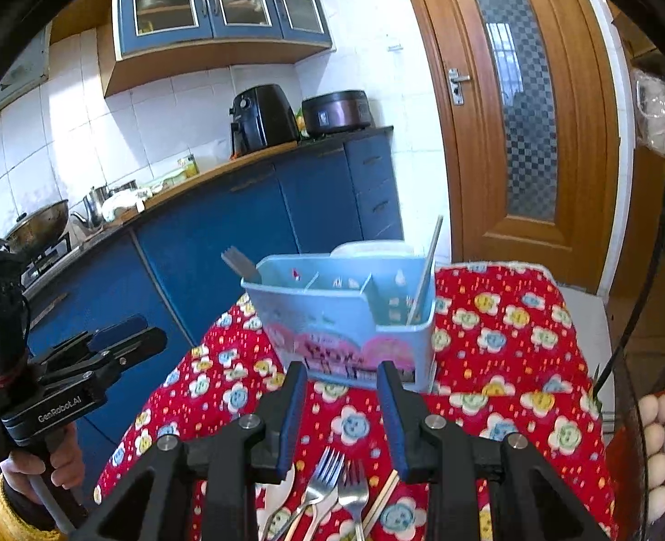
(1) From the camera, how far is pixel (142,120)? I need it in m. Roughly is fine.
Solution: Its depth is about 0.84 m.
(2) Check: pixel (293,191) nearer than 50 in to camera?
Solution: Yep
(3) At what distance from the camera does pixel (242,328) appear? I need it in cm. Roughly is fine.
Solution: That's 45 cm.
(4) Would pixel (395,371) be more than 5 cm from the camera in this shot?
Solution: Yep
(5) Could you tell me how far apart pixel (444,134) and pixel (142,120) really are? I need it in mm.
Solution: About 1341 mm, straight-line.
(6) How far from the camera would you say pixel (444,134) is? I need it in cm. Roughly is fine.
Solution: About 115 cm from the camera.
